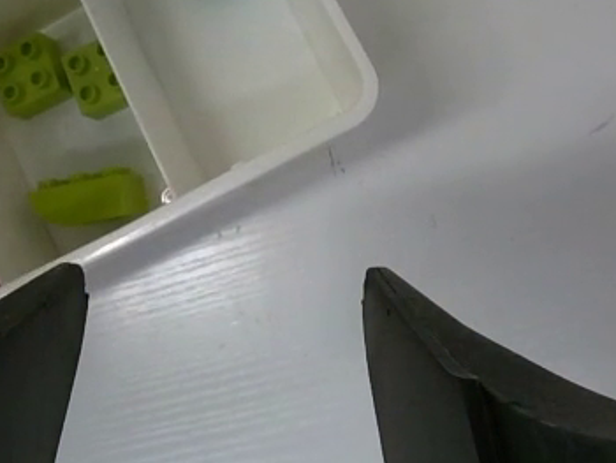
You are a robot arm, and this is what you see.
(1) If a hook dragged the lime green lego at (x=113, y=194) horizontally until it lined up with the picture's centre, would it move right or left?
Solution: Right
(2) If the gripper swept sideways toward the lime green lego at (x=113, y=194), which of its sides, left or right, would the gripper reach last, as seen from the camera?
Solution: Left
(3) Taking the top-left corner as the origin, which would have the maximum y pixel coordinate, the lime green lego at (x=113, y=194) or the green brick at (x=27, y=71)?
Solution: The lime green lego
